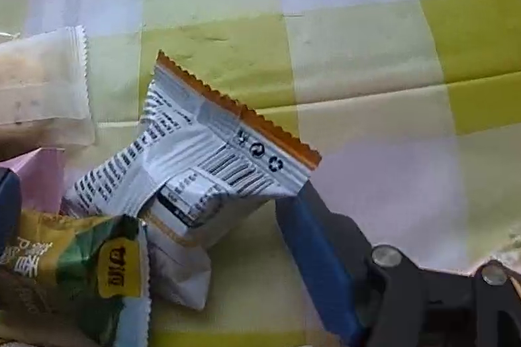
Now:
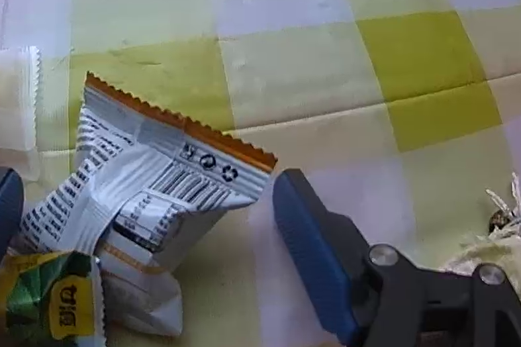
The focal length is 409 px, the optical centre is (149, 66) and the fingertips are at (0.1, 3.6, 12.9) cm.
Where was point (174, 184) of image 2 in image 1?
[221, 166]
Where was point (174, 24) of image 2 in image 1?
[242, 0]
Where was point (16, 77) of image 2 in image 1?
[65, 55]
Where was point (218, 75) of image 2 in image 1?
[282, 50]
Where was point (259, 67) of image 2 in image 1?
[322, 44]
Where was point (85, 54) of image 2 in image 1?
[155, 30]
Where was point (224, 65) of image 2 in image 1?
[289, 41]
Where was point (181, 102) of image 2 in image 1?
[245, 77]
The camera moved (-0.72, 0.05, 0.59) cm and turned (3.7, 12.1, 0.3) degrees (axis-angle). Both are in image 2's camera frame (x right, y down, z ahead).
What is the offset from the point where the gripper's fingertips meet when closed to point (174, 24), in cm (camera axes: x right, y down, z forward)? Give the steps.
In image 1: (242, 0)
Lens distortion: too large to triangulate
Depth: about 15.5 cm
Right of the camera = (x - centre x) * depth / focal length = (174 - 149) * 15.5 / 409 = 0.9 cm
Down from the camera = (y - centre y) * depth / focal length = (24 - 66) * 15.5 / 409 = -1.6 cm
From the fingertips = (right, down, depth) - fingertips = (0.9, -1.6, 15.5) - (0.1, 3.6, 12.9) = (0.8, -5.2, 2.6) cm
Would the fingertips close on that exact spot? no
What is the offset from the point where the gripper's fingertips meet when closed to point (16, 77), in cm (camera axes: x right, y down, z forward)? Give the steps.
In image 1: (65, 55)
Lens distortion: too large to triangulate
Depth: about 15.0 cm
Right of the camera: about -5.1 cm
Down from the camera: about 0.4 cm
From the fingertips = (right, down, depth) - fingertips = (-5.1, 0.4, 15.0) - (0.1, 3.6, 12.9) = (-5.2, -3.2, 2.1) cm
Would the fingertips close on that exact spot? no
